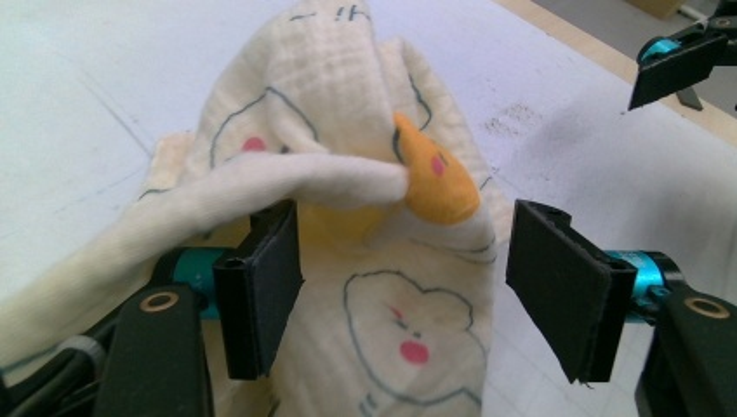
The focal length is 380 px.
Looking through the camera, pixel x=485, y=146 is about 226 mm away.
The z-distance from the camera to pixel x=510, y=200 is 204 mm.
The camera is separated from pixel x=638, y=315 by 74 mm.
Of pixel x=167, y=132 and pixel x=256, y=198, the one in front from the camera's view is pixel x=256, y=198.
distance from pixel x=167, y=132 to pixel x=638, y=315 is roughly 192 mm
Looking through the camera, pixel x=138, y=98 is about 189 mm away.
